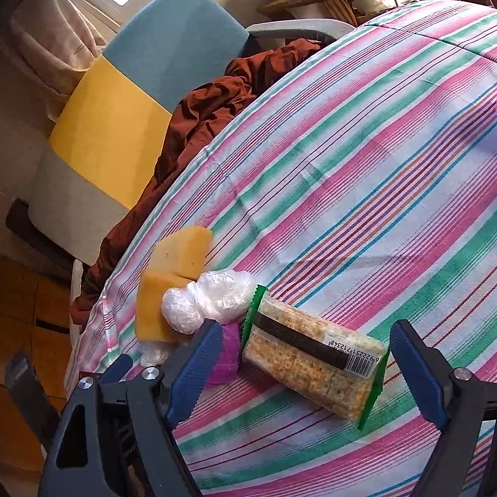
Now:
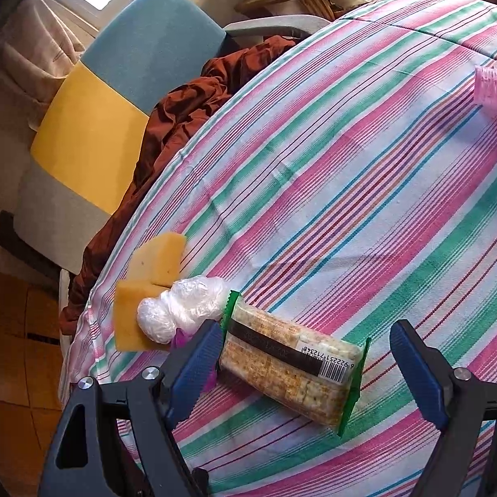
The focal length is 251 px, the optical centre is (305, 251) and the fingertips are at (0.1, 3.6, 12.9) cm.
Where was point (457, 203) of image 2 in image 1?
[479, 210]
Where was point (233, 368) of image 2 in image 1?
[257, 360]
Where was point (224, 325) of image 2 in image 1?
[249, 319]
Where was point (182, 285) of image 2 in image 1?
[210, 277]
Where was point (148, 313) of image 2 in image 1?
[174, 302]
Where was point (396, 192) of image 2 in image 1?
[422, 197]
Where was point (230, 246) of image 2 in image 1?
[258, 242]
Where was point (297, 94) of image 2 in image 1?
[325, 98]
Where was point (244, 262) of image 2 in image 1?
[271, 258]
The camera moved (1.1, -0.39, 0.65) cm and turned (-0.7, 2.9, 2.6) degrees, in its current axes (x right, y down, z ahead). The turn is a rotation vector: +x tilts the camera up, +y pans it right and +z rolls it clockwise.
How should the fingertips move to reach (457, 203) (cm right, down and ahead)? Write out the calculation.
Same point in image 1: (479, 210)
Lens distortion: too large to triangulate
Depth by eye ≈ 13.7 cm
Right of the camera ≈ 9.7 cm
Down from the camera ≈ -3.1 cm
Offset = (right, down, depth) − fingertips = (9.7, -3.1, 13.7) − (0.1, 3.6, 12.9) = (9.6, -6.7, 0.8) cm
Would the fingertips close on that exact spot? no
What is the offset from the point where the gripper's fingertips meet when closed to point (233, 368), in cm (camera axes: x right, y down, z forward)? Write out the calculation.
Same point in image 1: (257, 360)
Lens distortion: too large to triangulate
Depth by eye ≈ 15.2 cm
Right of the camera ≈ -4.9 cm
Down from the camera ≈ 7.9 cm
Offset = (right, down, depth) − fingertips = (-4.9, 7.9, 15.2) − (0.1, 3.6, 12.9) = (-5.0, 4.3, 2.3) cm
Would the fingertips close on that exact spot? no
